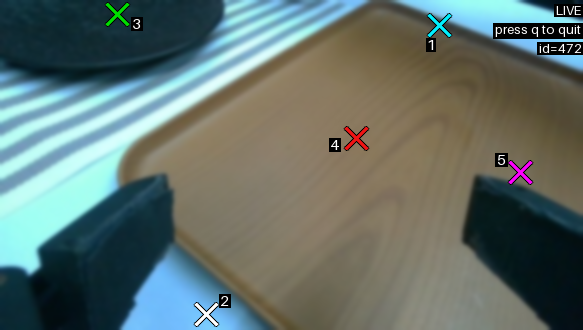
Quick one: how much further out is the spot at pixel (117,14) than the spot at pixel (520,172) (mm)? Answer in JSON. {"result_mm": 73}
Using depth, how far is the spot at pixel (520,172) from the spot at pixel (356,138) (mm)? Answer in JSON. {"result_mm": 122}
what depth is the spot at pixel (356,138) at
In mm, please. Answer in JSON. {"result_mm": 220}
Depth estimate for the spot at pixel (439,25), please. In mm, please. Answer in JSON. {"result_mm": 354}
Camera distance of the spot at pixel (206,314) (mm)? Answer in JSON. {"result_mm": 137}
